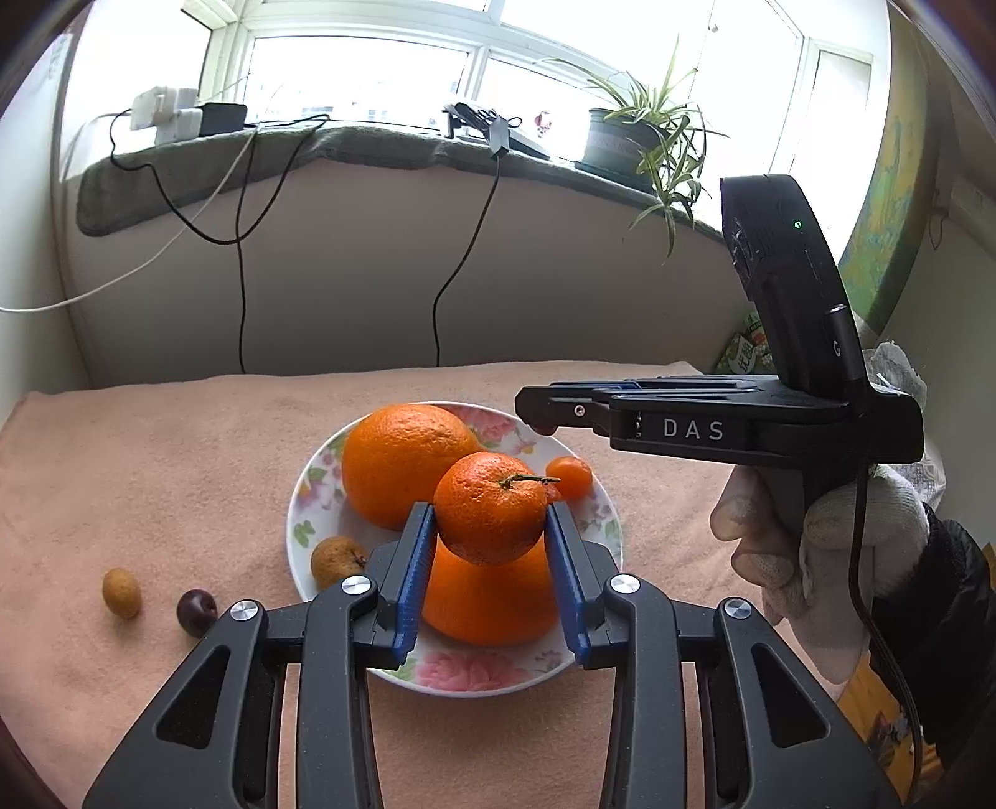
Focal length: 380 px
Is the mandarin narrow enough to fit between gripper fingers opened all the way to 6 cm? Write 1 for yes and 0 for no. 1
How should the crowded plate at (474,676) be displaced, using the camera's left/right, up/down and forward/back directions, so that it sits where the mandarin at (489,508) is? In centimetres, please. 0.7 to the right, 8.4 up and 2.6 back
